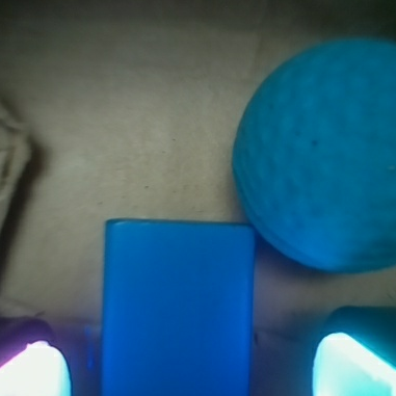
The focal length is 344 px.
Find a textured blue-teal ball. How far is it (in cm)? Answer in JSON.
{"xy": [354, 153], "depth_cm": 5.0}
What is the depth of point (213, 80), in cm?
7.8
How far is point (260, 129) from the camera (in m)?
0.058
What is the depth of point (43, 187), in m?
0.076
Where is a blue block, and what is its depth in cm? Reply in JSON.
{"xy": [177, 330], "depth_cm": 6.5}
